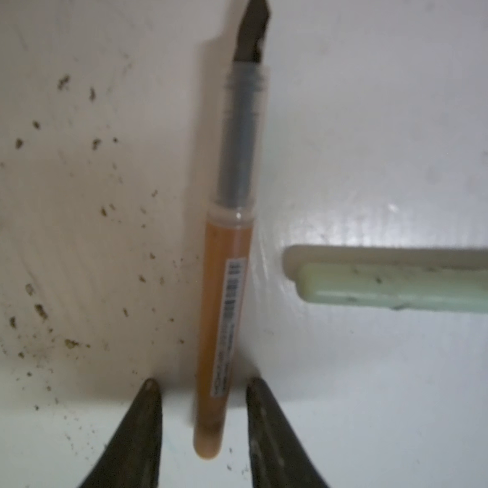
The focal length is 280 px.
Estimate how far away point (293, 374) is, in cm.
9.3
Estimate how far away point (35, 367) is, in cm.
9.5
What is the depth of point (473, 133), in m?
0.064
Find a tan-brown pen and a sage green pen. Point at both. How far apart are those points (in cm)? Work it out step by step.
Tan-brown pen: pixel (230, 217), depth ≈ 6.6 cm
Sage green pen: pixel (331, 284), depth ≈ 7.2 cm
Difference in the image plane ≈ 3.1 cm
Depth difference = 7.2 - 6.6 = 0.6 cm
Total distance = √(difference in the image plane² + depth difference²) = √(3.1² + 0.6²) = 3.2 cm
